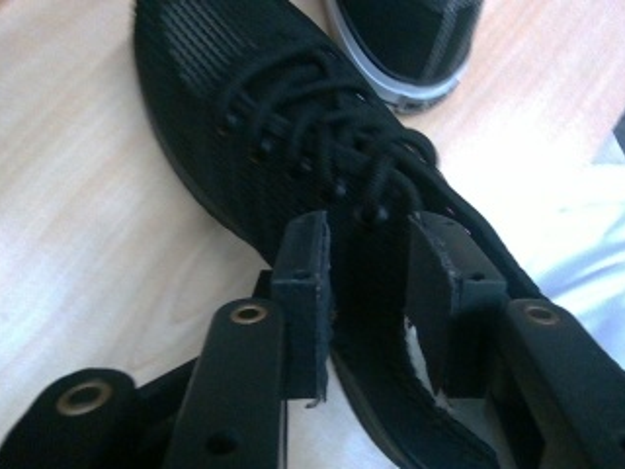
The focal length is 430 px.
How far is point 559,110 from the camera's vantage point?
9.98 inches

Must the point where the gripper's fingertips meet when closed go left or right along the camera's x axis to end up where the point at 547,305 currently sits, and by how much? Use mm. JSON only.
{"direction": "right", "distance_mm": 28}

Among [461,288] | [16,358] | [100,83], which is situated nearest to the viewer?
[461,288]

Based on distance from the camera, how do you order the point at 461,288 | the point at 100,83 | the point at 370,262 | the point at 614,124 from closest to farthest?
the point at 461,288 → the point at 370,262 → the point at 100,83 → the point at 614,124

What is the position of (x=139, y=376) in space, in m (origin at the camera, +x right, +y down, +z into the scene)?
(-0.081, 0.067, 0.202)

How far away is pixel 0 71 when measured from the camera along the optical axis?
9.01 inches

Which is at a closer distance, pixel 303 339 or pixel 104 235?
pixel 303 339

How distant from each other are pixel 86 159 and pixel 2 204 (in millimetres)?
44

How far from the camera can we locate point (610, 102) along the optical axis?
0.257 meters

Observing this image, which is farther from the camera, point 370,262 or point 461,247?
point 370,262

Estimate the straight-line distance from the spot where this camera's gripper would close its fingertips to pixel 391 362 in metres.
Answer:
0.048

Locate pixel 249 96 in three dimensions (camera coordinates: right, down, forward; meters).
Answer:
(-0.025, -0.055, 0.170)

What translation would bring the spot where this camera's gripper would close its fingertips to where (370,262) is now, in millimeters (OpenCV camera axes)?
(5, 2, 30)

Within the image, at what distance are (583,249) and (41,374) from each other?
0.946 ft

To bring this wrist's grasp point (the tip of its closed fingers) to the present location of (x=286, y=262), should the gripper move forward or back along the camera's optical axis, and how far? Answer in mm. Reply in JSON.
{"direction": "back", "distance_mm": 30}

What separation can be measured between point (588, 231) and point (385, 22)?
0.166 metres

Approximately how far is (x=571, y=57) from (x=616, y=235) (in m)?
0.117

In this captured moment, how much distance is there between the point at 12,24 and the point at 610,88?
353 millimetres

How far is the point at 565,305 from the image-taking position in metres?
0.227

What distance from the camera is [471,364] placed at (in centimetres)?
7.9

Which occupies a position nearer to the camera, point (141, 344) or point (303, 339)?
point (303, 339)

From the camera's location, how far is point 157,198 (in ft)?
0.728

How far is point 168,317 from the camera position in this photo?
0.687 ft

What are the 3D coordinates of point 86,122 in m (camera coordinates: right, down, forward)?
(-0.119, -0.059, 0.227)

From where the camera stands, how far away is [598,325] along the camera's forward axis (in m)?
0.224

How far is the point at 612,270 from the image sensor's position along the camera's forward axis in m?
0.233

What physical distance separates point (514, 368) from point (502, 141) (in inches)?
8.32
